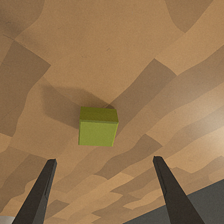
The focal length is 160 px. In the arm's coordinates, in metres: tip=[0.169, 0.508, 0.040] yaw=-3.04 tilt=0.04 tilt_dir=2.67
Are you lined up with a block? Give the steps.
Block: at (97, 126)
Going straight down, the gripper lands at: (102, 129)
Error right in the image ≈ -0.005 m
Error up in the image ≈ 0.004 m
Image right, in the arm's axes = (cos(yaw), sin(yaw)) = (cos(-3.04), sin(-3.04)) = (-0.995, -0.101)
Image up, in the arm's axes = (-sin(yaw), cos(yaw)) = (0.101, -0.995)
Move = error right × image right + error up × image up = -0.005 × (-0.995, -0.101) + 0.004 × (0.101, -0.995) = (0.005, -0.003) m
Goal = tip + move = (0.169, 0.508) + (0.005, -0.003) = (0.174, 0.505) m
Distance to move = √(0.005² + (-0.003)²) = 0.006 m
Lined up (within 0.02 m)? 0.006 < 0.02, so yes
